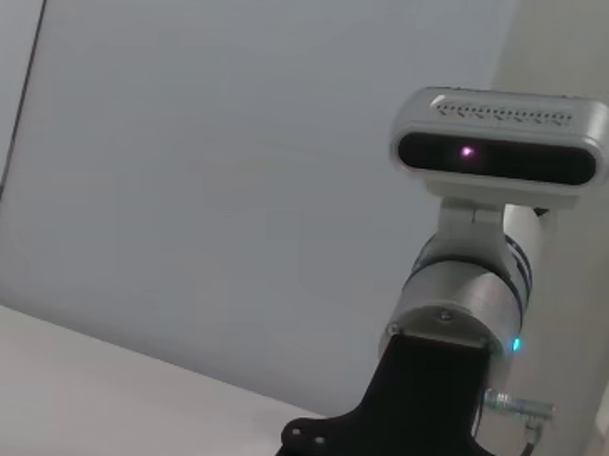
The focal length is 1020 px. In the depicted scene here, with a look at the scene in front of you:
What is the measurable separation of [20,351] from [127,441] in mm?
172

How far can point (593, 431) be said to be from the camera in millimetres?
1676

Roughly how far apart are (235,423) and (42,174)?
11.61 inches

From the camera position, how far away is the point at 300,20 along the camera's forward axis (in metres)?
0.86

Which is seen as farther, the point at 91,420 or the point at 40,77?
the point at 40,77

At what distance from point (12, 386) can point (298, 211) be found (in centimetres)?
29.0

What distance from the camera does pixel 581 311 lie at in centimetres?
162.8

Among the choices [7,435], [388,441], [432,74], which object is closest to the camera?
[388,441]

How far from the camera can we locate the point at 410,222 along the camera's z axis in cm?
87.9

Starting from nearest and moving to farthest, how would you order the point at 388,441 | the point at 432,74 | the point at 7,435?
the point at 388,441 < the point at 7,435 < the point at 432,74

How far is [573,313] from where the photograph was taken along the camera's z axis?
162.8 centimetres

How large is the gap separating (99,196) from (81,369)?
0.17 m

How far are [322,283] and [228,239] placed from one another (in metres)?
0.09

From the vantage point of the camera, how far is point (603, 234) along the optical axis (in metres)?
1.60

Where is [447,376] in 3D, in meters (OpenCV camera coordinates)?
(0.060, 0.063, 0.432)

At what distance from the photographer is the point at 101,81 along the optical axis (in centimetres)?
89.0

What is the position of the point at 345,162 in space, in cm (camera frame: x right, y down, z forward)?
(3.5, -5.6, 87.6)

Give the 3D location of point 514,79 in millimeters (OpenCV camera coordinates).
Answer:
(314, -224, 1562)

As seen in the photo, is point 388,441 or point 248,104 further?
point 248,104

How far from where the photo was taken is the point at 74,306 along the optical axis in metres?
0.93

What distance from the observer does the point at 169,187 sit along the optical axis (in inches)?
35.31

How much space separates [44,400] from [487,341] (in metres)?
0.40

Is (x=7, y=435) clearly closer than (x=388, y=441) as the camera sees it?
No
